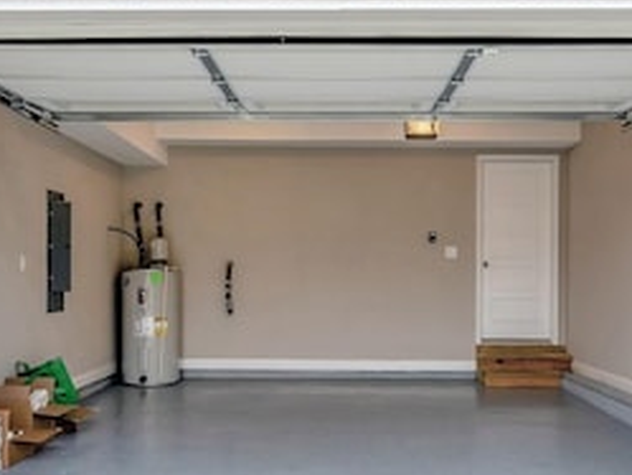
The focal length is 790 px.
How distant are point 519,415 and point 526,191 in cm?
319

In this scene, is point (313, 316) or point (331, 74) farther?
point (313, 316)

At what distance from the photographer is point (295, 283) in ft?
30.2

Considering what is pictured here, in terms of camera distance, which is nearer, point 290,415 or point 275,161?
point 290,415

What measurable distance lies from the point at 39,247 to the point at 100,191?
187cm

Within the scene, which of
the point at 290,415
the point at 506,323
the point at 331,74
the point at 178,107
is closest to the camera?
the point at 331,74

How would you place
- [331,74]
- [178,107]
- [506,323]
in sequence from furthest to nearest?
[506,323] > [178,107] > [331,74]

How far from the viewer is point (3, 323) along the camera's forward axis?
19.5 ft

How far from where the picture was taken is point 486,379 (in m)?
8.52

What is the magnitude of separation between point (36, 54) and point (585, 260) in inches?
239

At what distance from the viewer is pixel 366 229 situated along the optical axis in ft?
30.2

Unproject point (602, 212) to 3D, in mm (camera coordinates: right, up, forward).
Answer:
(2808, 237, 7655)

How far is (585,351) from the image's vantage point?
8.10 metres

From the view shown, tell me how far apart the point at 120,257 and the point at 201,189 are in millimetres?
1208

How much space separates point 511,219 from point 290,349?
296cm

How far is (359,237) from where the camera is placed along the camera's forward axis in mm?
9206

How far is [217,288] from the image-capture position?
926cm

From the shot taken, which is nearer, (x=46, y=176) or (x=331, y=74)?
(x=331, y=74)

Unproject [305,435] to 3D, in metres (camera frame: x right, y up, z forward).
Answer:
(-0.07, -1.52, 5.97)

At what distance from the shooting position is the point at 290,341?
9.21 metres

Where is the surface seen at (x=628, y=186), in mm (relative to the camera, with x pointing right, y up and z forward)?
(2785, 442, 6979)

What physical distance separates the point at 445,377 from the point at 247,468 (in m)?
4.52

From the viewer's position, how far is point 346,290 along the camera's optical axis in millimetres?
9190
